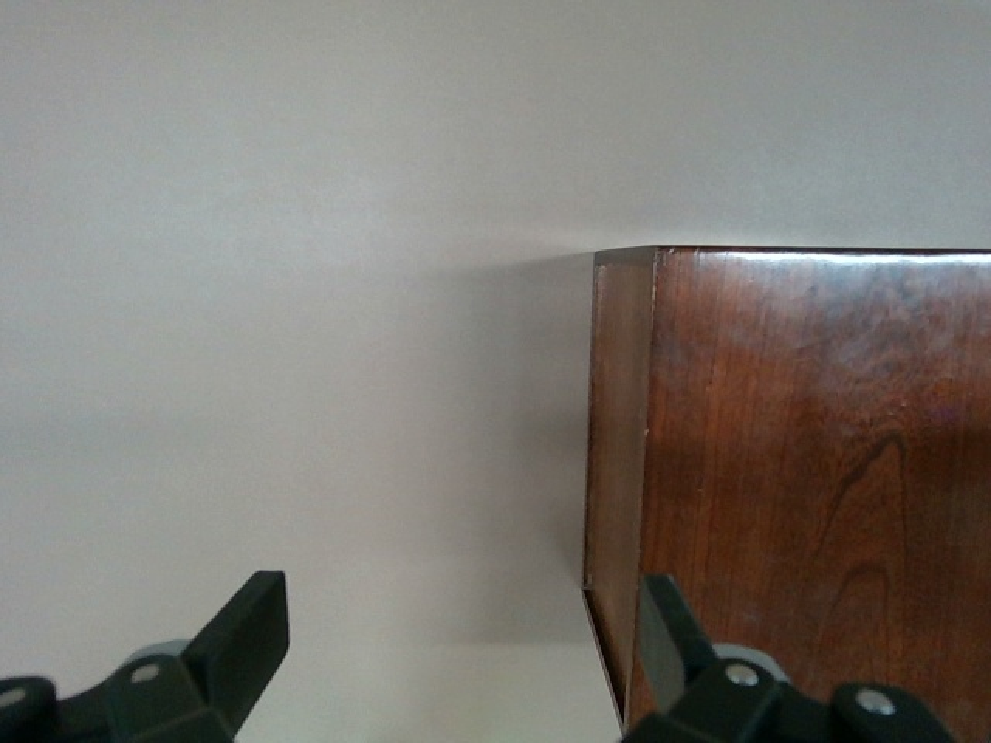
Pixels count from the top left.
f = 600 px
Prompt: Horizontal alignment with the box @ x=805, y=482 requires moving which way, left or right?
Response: right

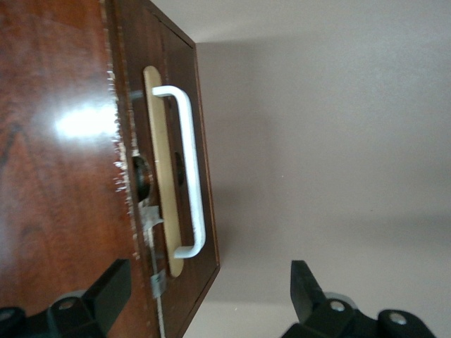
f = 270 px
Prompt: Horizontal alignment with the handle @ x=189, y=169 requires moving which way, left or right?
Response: left

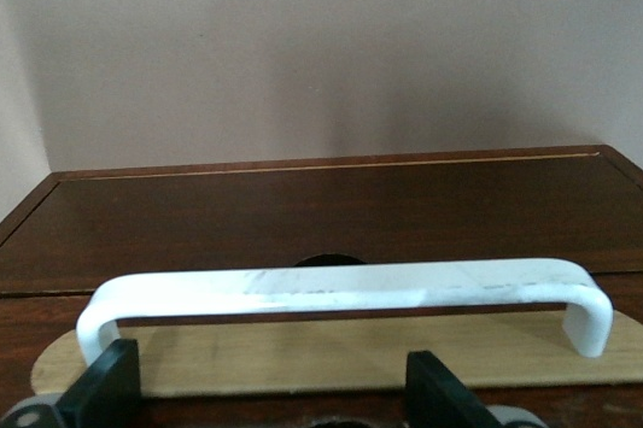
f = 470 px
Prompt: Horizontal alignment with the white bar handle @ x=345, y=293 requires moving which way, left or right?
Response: right

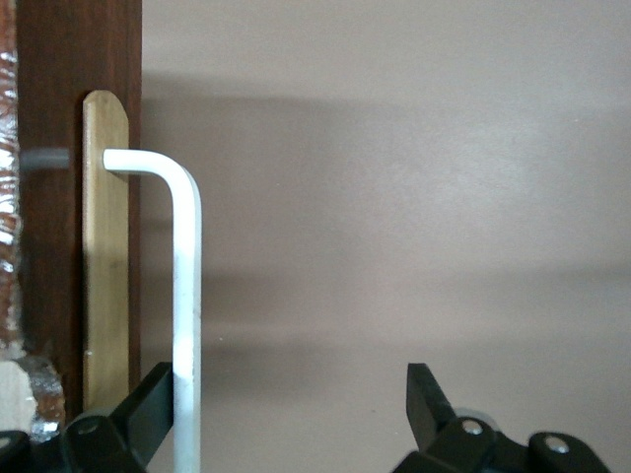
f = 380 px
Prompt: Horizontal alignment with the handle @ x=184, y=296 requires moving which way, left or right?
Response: left

